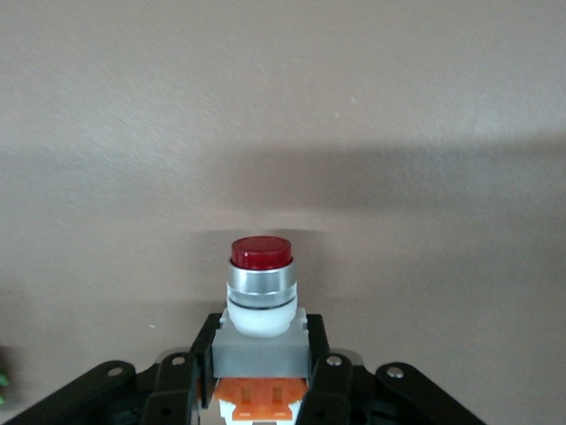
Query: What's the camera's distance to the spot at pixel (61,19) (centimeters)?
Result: 14.9 cm
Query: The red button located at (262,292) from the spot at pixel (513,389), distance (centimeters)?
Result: 15.8 cm
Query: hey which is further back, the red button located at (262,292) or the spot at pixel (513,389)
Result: the spot at pixel (513,389)
